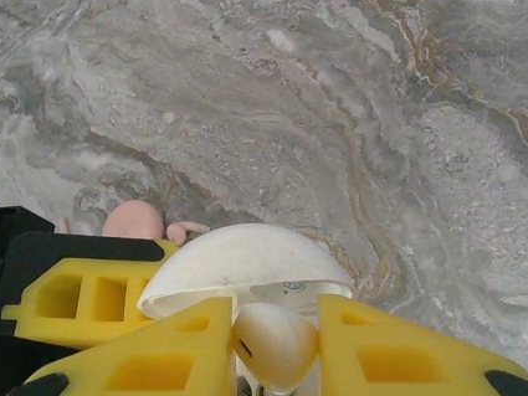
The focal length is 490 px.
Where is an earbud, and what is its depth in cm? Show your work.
Pixel: (273, 343)
Endpoints: (251, 373), (295, 314)
Apparent size = sqrt((295 - 251)**2 + (373 - 314)**2) = 74 px
Real size ~ 1.3 cm
Depth = focal length * real size / apparent size = 490 * 1.3 / 74 = 8.6 cm
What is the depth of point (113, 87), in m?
0.456
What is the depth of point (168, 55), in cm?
44.4
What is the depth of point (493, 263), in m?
0.275
